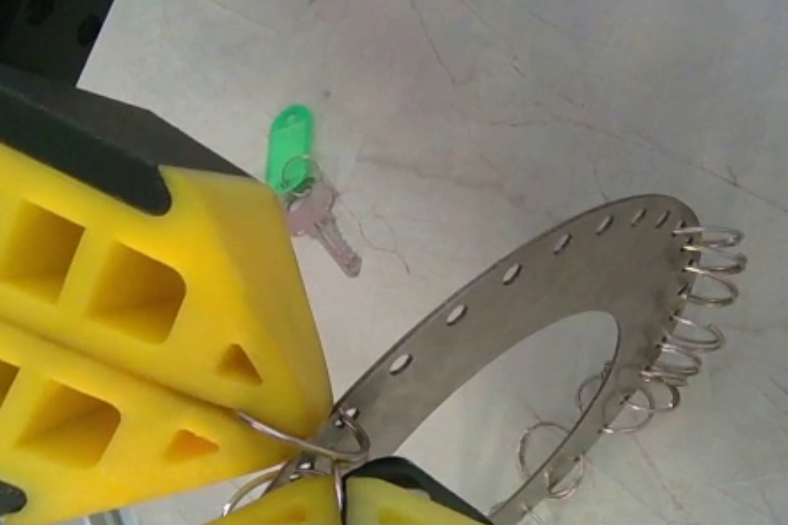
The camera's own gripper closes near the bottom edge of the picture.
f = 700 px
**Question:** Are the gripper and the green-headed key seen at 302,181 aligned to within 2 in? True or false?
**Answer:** True

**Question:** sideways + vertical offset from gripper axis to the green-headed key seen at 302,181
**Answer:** Left by 0.016 m, down by 0.033 m.

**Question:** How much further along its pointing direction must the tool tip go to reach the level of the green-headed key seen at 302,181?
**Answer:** Roughly 0.218 m.

